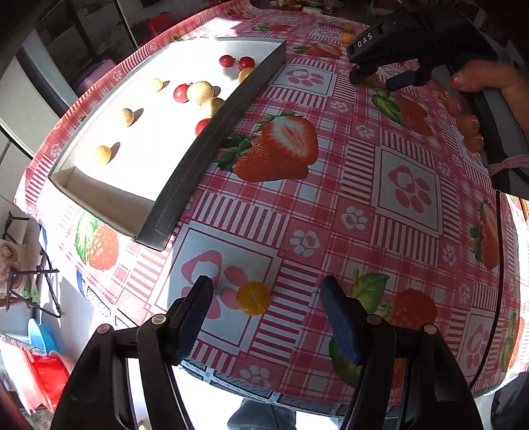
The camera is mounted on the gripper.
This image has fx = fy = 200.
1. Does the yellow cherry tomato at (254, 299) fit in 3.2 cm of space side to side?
yes
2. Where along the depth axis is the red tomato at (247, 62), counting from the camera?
Looks like 19 cm.
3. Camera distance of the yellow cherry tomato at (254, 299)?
10 cm or so.
